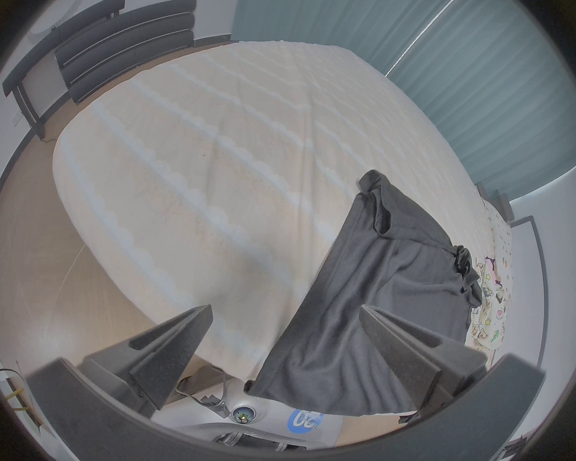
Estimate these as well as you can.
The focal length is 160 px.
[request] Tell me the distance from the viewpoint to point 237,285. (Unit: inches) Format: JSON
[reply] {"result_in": 5.4}
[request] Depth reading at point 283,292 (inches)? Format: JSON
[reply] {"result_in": 5.9}
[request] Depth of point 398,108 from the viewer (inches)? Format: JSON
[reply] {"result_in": 17.9}
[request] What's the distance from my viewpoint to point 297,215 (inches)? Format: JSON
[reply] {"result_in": 6.9}
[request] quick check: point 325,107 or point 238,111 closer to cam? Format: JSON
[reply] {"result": "point 238,111"}
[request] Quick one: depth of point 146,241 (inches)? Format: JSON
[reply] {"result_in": 4.7}
